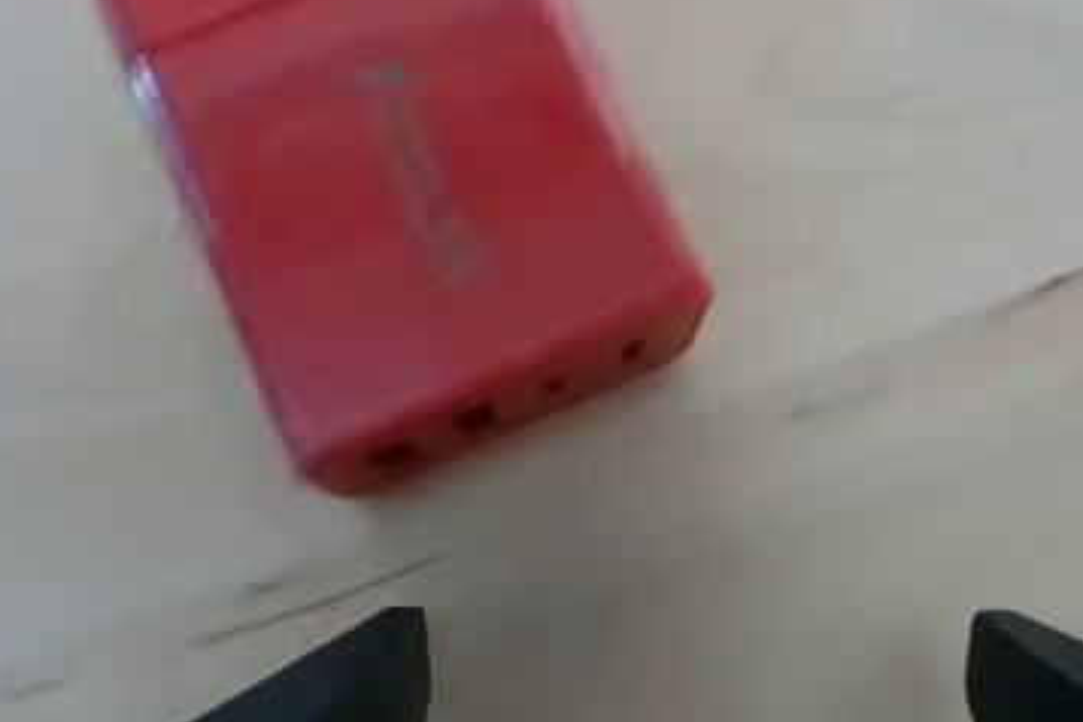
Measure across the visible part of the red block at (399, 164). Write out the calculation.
True size ≈ 4.4 cm
Endpoints: (204, 252), (603, 73)
Size in the image = √((603 - 204)² + (252 - 73)²) = 437 px
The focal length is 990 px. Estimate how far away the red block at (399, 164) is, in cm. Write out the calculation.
Distance = focal length · true size / size in the image = 990 · 4.4 / 437 = 10.0 cm
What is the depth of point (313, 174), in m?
0.097
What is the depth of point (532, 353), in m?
0.096
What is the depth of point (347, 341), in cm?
9.5
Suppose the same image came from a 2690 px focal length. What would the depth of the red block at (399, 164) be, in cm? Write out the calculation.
Distance = focal length · true size / size in the image = 2690 · 4.4 / 437 = 27.1 cm
